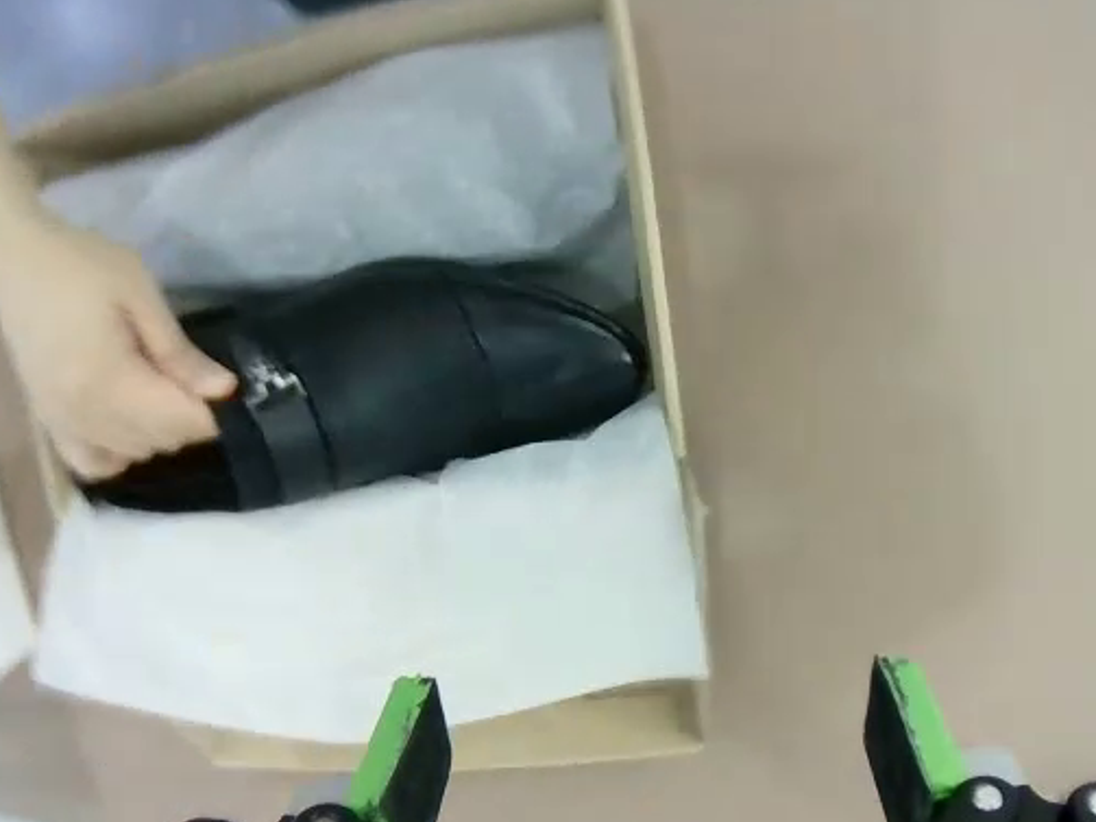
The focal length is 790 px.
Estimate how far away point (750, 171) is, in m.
0.423
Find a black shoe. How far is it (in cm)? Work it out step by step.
Location: (441, 365)
Endpoints: (337, 276), (377, 483)
Size in the image = sqrt((377 - 337)^2 + (483 - 276)^2) = 211 px
Real size: about 9.4 cm
Distance = focal length * real size / size in the image = 790 * 9.4 / 211 = 35.2 cm
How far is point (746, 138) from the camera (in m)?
0.420
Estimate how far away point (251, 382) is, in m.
0.302
